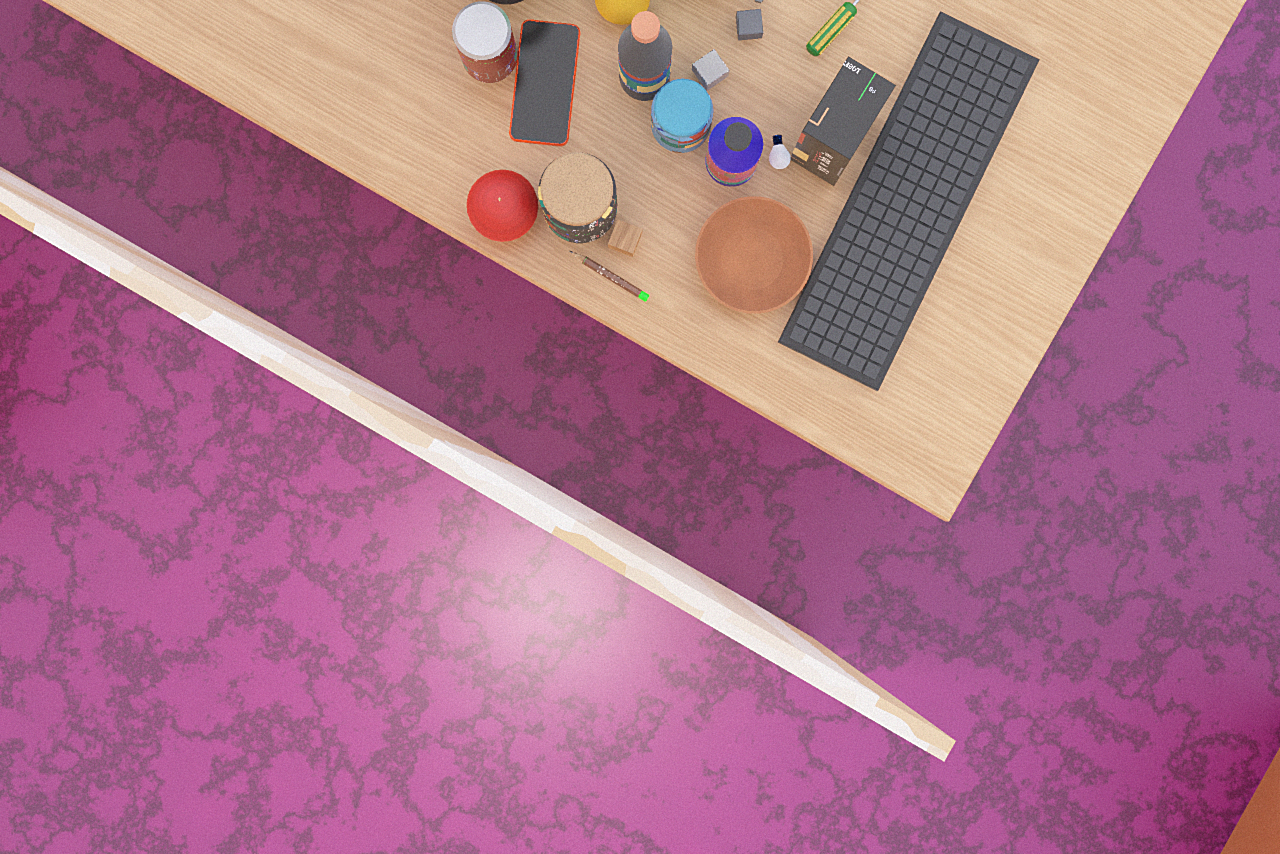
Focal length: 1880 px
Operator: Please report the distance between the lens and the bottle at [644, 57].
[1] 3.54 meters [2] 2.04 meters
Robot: 2
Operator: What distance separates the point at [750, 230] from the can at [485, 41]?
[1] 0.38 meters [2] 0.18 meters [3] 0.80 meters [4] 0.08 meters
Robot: 1
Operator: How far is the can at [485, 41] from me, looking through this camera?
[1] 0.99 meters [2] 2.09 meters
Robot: 2
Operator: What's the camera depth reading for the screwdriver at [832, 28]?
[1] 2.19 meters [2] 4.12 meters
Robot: 1
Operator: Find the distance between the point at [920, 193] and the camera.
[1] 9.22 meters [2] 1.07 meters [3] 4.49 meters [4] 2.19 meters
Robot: 4
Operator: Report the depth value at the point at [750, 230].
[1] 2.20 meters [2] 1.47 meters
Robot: 1
